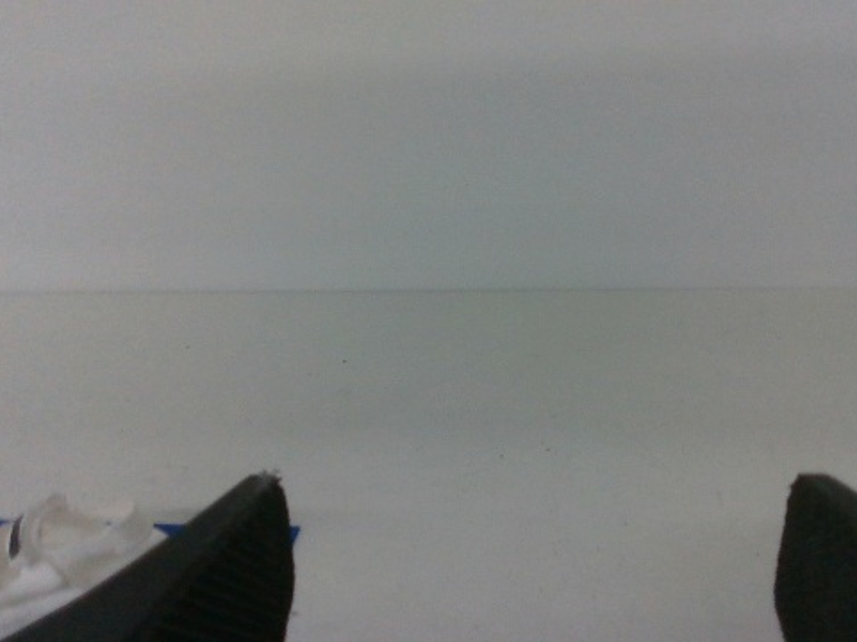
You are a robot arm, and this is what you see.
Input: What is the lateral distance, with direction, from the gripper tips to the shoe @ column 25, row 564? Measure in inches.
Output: left by 9.0 inches
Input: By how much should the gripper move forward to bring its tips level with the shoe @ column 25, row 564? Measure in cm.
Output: 21.8 centimeters
